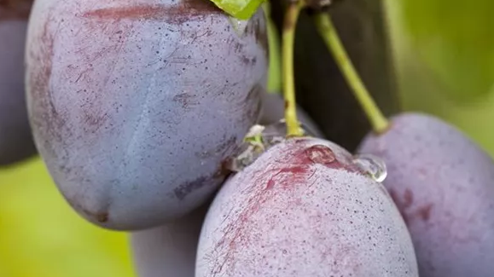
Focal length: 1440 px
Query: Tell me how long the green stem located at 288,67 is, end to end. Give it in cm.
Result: 2.1 cm
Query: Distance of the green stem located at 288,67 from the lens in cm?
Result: 23.3 cm
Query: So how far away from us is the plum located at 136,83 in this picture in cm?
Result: 22.2 cm
